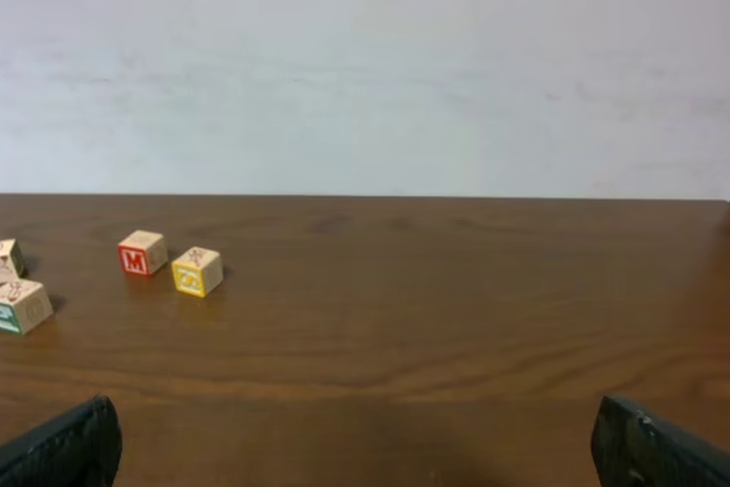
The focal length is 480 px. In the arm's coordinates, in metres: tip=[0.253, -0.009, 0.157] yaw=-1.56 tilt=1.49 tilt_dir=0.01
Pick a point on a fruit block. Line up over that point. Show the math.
Fruit block: pixel (143, 256)
Where the gripper would land: below the image
Error right in the image ≈ -0.185 m
Error up in the image ≈ 0.307 m
Image right, in the arm's axes = (cos(yaw), sin(yaw)) = (cos(-1.56), sin(-1.56)) = (0.011, -1.000)
Image up, in the arm's axes = (-sin(yaw), cos(yaw)) = (1.000, 0.011)
Move = error right × image right + error up × image up = -0.185 × (0.011, -1.000) + 0.307 × (1.000, 0.011) = (0.305, 0.188) m
Goal = tip + move = (0.253, -0.009) + (0.305, 0.188) = (0.558, 0.179) m
Distance to move = √(0.305² + 0.188²) = 0.358 m
Lined up to begin with (within 0.02 m)? 0.358 ≥ 0.02, so no
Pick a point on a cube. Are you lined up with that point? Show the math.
Cube: pixel (16, 303)
Where the gripper would land: below the image
Error right in the image ≈ -0.251 m
Error up in the image ≈ 0.229 m
Image right, in the arm's axes = (cos(yaw), sin(yaw)) = (cos(-1.56), sin(-1.56)) = (0.011, -1.000)
Image up, in the arm's axes = (-sin(yaw), cos(yaw)) = (1.000, 0.011)
Move = error right × image right + error up × image up = -0.251 × (0.011, -1.000) + 0.229 × (1.000, 0.011) = (0.226, 0.254) m
Goal = tip + move = (0.253, -0.009) + (0.226, 0.254) = (0.479, 0.245) m
Distance to move = √(0.226² + 0.254²) = 0.340 m
Lined up (within 0.02 m)? 0.340 ≥ 0.02, so no
